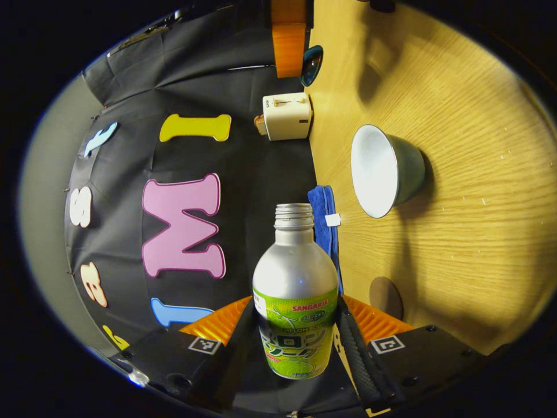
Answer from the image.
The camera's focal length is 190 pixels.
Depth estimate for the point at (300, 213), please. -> ~11.5 centimetres
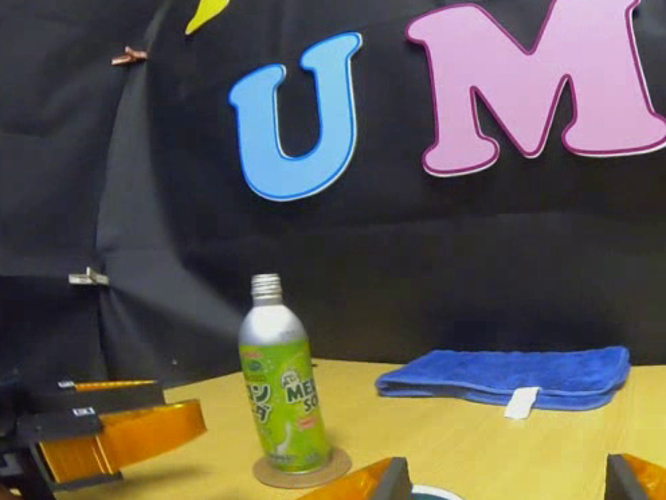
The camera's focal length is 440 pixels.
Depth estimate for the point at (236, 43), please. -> ~104.0 centimetres
